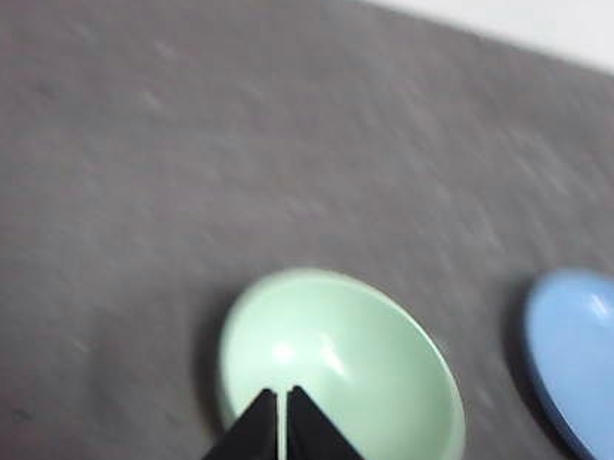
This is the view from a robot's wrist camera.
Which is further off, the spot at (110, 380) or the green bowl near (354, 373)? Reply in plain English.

Looking at the spot at (110, 380) and the green bowl near (354, 373), the one further back is the green bowl near (354, 373).

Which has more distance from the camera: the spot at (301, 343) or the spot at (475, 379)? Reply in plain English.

Of the two, the spot at (475, 379) and the spot at (301, 343), the farther is the spot at (475, 379).

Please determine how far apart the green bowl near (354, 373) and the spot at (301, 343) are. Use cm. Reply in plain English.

Going straight from the green bowl near (354, 373) to the spot at (301, 343) covers 3.7 centimeters.

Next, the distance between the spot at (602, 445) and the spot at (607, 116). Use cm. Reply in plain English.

The vector from the spot at (602, 445) to the spot at (607, 116) has a length of 52.2 centimeters.

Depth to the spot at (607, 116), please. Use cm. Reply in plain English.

The distance from the camera to the spot at (607, 116) is 86.8 centimeters.

